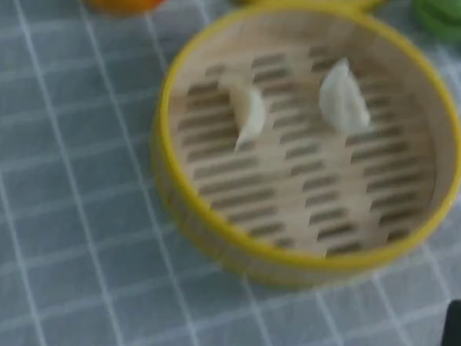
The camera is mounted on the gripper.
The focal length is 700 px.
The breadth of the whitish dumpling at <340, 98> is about 32 mm.
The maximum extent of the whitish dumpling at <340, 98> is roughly 50 mm.
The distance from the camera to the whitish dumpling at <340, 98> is 510 mm.
